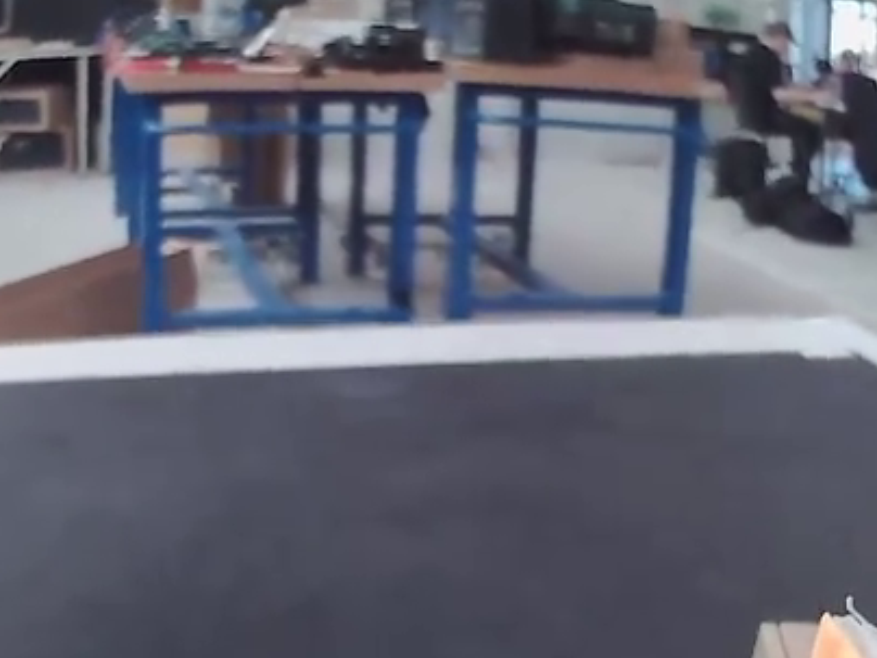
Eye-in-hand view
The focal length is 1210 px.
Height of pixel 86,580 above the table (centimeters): 0
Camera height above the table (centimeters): 29
